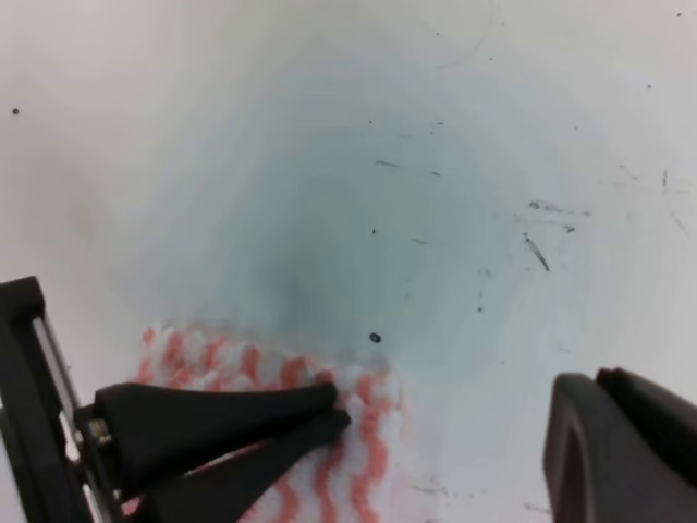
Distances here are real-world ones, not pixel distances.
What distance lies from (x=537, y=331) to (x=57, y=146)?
193mm

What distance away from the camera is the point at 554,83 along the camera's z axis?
21.1 cm

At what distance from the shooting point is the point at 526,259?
214 millimetres

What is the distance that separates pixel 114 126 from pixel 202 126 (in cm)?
3.6

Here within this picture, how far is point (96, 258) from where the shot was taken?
25.5 centimetres

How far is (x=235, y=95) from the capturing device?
0.790ft

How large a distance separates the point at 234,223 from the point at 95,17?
0.099 m

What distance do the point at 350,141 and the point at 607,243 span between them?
0.296 feet

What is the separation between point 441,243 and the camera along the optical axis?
221mm

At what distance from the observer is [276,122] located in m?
0.237

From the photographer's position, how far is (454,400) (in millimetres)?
220

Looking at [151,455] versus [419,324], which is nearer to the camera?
[151,455]

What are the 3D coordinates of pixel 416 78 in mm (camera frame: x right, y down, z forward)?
(27, -68, 223)

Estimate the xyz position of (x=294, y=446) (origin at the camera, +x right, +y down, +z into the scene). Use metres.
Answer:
(-0.012, 0.046, 0.185)

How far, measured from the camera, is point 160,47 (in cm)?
24.9

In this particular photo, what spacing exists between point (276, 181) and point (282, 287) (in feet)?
0.124

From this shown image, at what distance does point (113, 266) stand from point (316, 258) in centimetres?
8.0

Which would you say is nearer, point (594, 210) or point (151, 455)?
point (151, 455)

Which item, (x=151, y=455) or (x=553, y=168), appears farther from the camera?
(x=553, y=168)

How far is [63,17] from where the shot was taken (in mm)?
261

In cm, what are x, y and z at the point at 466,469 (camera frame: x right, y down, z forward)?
(4.3, 6.2, 21.9)
